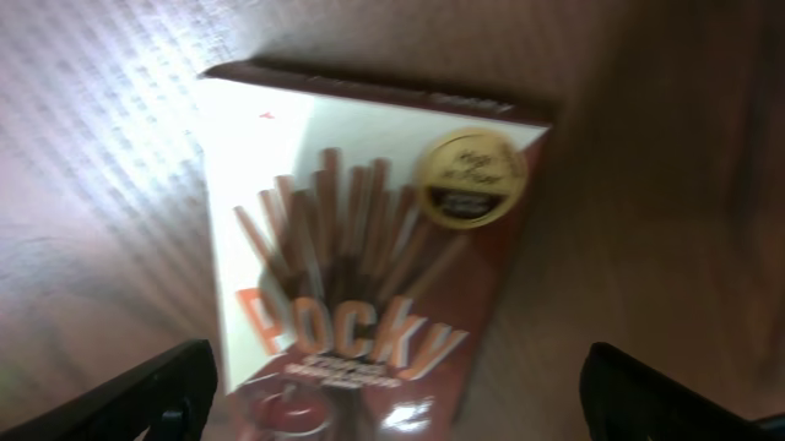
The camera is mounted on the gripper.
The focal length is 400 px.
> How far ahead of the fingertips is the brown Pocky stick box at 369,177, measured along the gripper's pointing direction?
~0.016 m
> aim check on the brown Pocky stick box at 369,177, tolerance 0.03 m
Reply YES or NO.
NO
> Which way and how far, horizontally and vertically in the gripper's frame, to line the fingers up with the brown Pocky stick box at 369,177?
0.005 m to the left; 0.041 m up
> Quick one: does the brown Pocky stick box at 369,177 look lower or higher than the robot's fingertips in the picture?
higher
